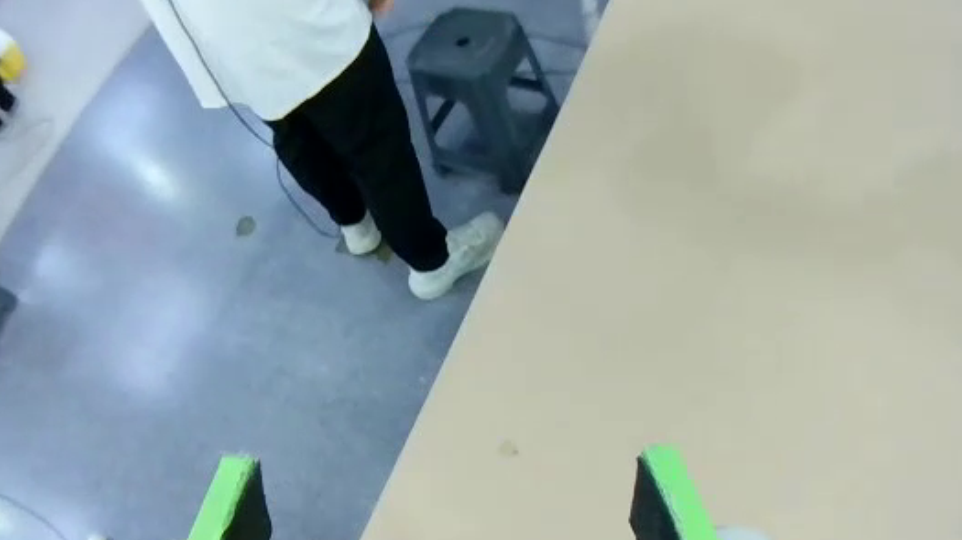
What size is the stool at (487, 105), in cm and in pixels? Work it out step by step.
Physical span ~ 54.8 cm
Edge pixels: (462, 7), (510, 191)
Span in the image = sqrt((510 - 462)**2 + (191 - 7)**2) = 190 px
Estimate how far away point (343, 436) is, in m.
1.697
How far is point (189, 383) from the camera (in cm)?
192.5
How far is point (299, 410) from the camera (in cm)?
177.0
